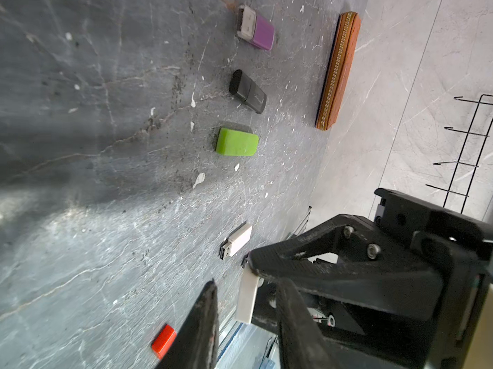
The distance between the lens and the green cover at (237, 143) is 175 millimeters.
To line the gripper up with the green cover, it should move 9 millimeters left and 23 millimeters up.
